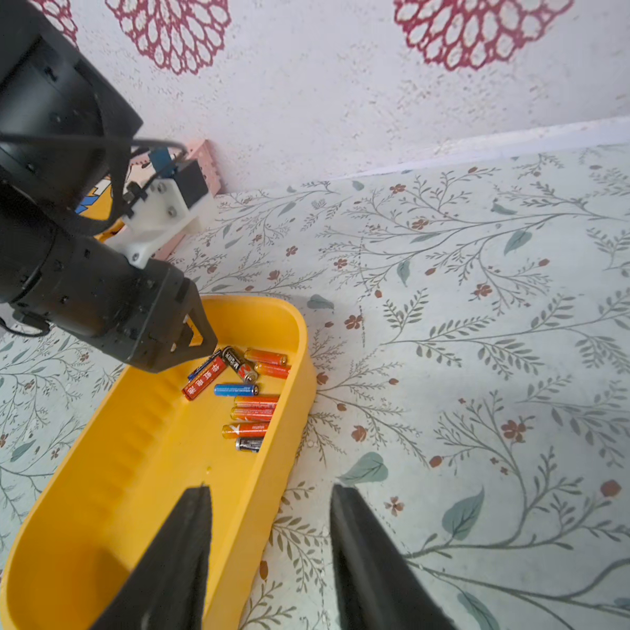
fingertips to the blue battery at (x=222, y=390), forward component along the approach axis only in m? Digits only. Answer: 0.198
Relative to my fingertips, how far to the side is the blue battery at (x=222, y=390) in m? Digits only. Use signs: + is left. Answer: 0.045
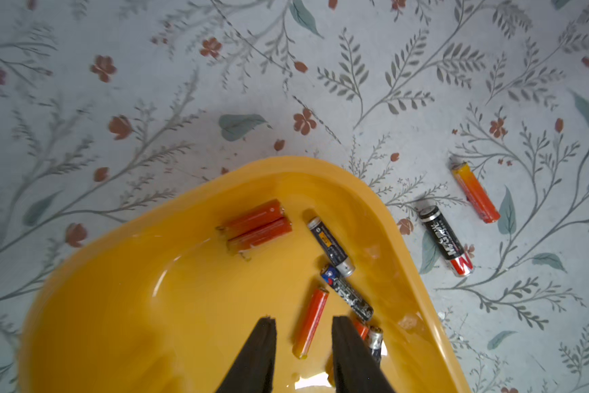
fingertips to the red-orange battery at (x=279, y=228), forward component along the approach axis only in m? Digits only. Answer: 0.060
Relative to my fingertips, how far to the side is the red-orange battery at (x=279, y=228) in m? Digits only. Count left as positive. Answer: 0.020
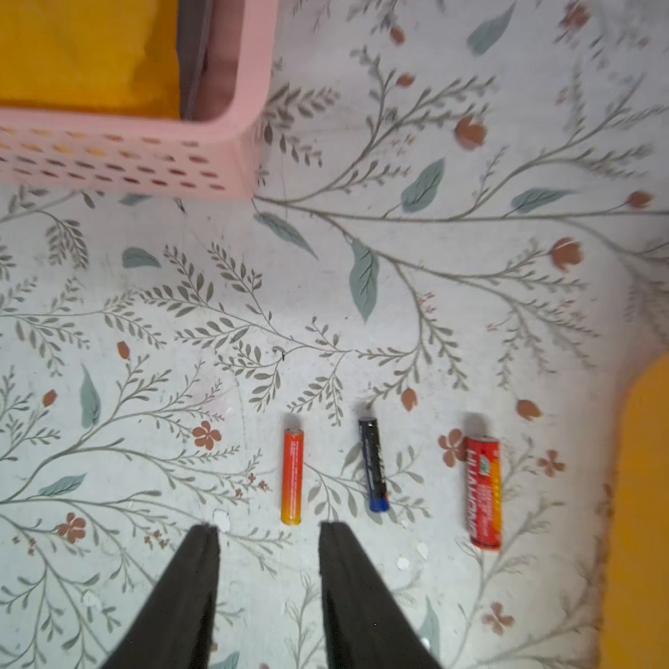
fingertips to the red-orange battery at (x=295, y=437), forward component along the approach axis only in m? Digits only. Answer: 0.087
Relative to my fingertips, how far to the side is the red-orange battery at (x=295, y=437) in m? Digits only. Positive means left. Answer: -0.008
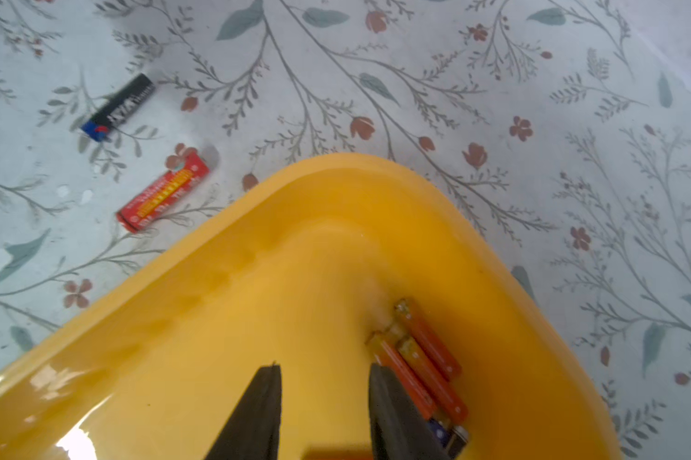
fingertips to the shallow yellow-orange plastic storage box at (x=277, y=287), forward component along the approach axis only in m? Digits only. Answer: 0.065
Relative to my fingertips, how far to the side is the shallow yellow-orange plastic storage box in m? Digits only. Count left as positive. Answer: 0.026
